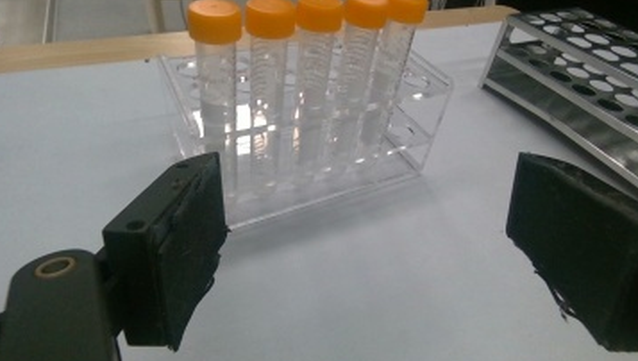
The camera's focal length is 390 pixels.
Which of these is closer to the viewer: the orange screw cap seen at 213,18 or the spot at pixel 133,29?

The orange screw cap seen at 213,18

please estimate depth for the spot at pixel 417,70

Roughly 23.7cm

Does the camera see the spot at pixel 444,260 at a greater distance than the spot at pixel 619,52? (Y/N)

N

